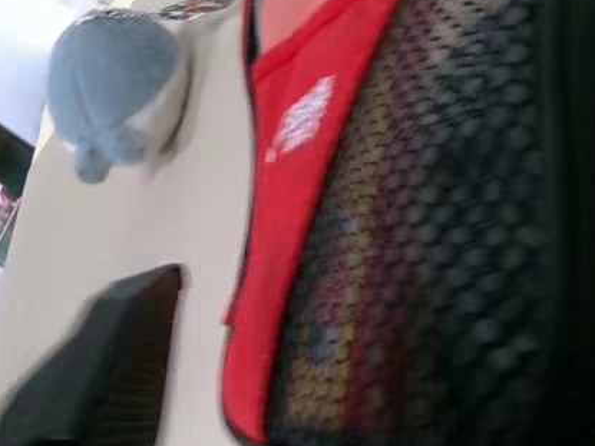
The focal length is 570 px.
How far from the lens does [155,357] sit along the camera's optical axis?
0.281 ft

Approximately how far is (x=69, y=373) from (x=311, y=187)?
0.089m

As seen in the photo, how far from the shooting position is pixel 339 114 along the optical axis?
0.145 m

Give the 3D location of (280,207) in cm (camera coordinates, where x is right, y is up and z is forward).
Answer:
(-0.5, 0.4, 15.9)

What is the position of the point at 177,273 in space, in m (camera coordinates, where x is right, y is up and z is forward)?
(-0.022, -0.009, 0.105)

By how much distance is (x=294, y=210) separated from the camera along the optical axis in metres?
0.152

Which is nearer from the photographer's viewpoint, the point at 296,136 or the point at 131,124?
the point at 296,136

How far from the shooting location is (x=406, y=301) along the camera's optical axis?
0.108 m

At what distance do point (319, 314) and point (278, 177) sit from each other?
49 mm

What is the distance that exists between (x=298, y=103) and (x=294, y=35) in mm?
36

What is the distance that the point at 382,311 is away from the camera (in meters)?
0.114

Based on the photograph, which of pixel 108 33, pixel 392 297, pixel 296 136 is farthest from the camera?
pixel 108 33

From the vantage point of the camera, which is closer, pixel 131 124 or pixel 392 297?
pixel 392 297

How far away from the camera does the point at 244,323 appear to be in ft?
0.514

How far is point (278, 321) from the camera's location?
0.466 feet

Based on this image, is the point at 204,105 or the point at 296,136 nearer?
the point at 296,136

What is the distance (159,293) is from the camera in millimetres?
91

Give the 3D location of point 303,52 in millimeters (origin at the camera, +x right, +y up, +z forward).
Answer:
(2, 53, 178)

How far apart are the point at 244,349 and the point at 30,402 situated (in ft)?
0.294

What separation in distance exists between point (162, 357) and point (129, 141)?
0.230 metres

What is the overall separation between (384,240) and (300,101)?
6.4 cm

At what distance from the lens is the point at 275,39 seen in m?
0.203

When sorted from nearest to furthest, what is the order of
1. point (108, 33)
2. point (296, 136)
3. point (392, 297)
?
point (392, 297)
point (296, 136)
point (108, 33)
